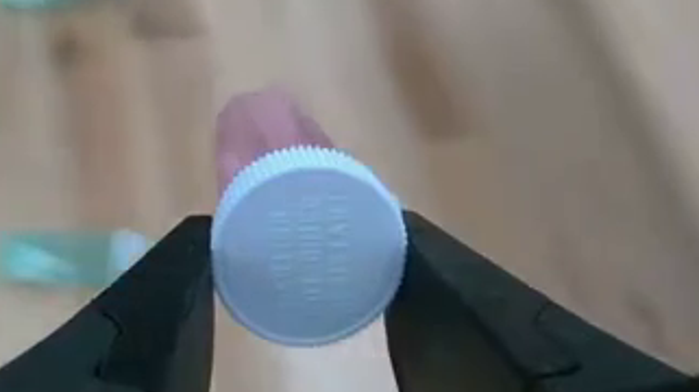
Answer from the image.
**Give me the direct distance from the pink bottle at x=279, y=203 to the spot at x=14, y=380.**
4.4 centimetres

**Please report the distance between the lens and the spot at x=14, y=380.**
5.8 centimetres

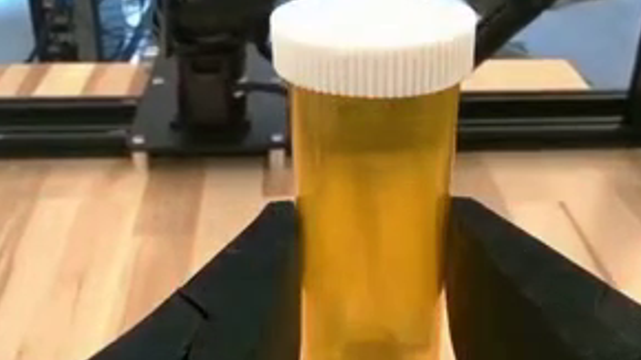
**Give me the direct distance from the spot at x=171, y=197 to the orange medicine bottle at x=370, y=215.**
45.3 centimetres

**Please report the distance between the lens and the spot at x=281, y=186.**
55.1 centimetres

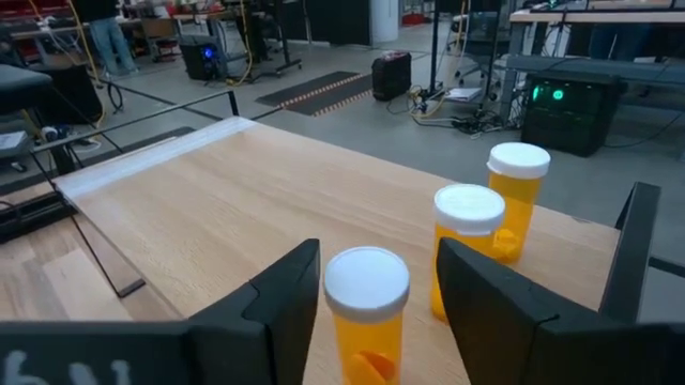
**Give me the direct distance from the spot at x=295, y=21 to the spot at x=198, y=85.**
194.3 centimetres

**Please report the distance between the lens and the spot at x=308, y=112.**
322.8 centimetres

